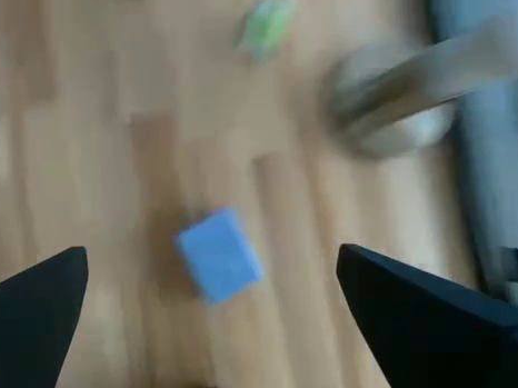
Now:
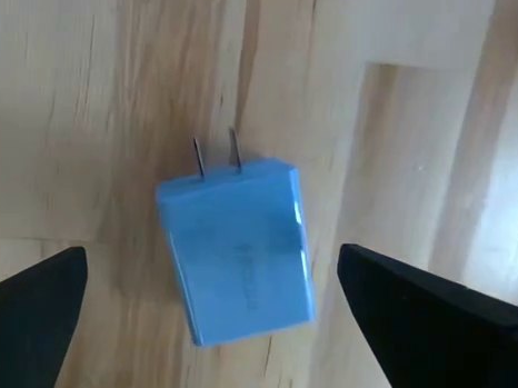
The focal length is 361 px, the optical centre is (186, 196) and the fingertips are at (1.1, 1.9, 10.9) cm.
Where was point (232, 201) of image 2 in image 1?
[209, 232]
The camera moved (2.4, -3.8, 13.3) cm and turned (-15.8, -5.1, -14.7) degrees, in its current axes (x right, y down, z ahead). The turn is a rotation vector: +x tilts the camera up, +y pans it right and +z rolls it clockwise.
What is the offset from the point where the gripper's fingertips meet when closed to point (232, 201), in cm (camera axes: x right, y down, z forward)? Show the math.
Same point in image 1: (209, 232)
Lens distortion: small
Without the rotation = (209, 232) rotated by (15.8, 5.1, 14.7) degrees = (245, 142)
Disparity in y = 142 - 201 = -59 px
Pixels from centre = 142 - 196 = -54 px
Depth = (focal length * move down - pixels from centre * move ahead) / disparity = (361 * (-3.8) - (-54) * 13.3) / (-59) = (-1371.8 - (-718.2)) / (-59) = -653.6 / (-59) = 11.1 cm
Right of the camera = (x - centre x) * depth / focal length = (232 - 186) * 11.1 / 361 = 1.4 cm
Down from the camera = (y - centre y) * depth / focal length = (201 - 196) * 11.1 / 361 = 0.2 cm
Offset = (right, down, depth) - fingertips = (1.4, 0.2, 11.1) - (1.1, 1.9, 10.9) = (0.3, -1.7, 0.2) cm
Between the fingers? maybe
